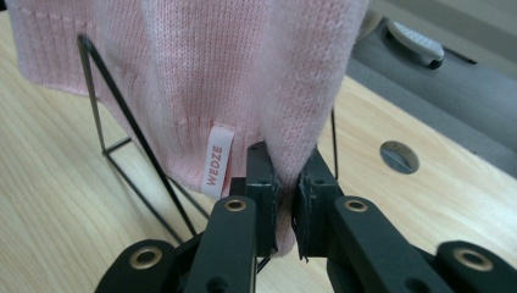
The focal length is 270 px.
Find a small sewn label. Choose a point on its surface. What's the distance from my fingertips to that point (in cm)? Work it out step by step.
Where the fingertips would meet: pixel (279, 161), depth ≈ 11.2 cm
Small sewn label: pixel (217, 160), depth ≈ 13.8 cm
Forward = object depth - fingertip depth = 13.8 - 11.2 = 2.6 cm
Right of the fingertips ≈ -3.0 cm
Down from the fingertips ≈ 0.1 cm
Total distance = √(forward² + right² + down²) = √(2.6² + (-3.0)² + 0.1²) = 4.0 cm
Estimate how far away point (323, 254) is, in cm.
8.0
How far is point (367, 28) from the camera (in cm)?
160.3
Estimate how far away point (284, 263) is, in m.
0.231
